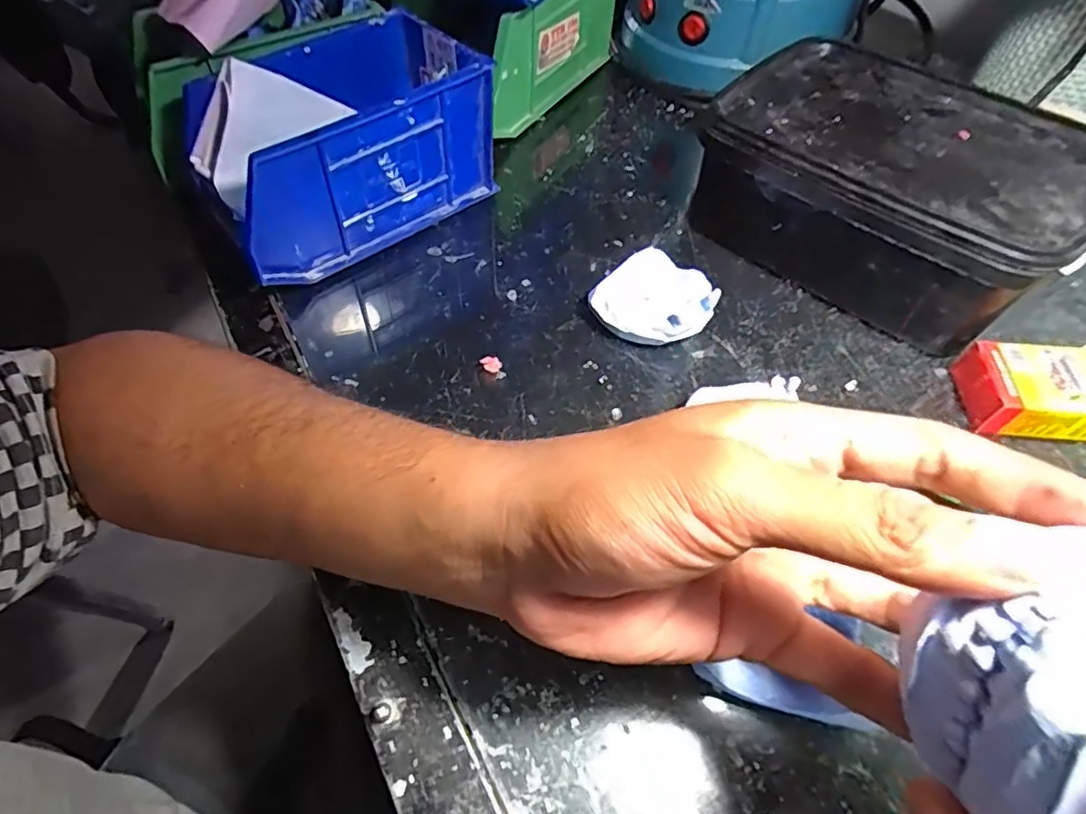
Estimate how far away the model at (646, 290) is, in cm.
33.3
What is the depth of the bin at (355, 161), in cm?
37.8
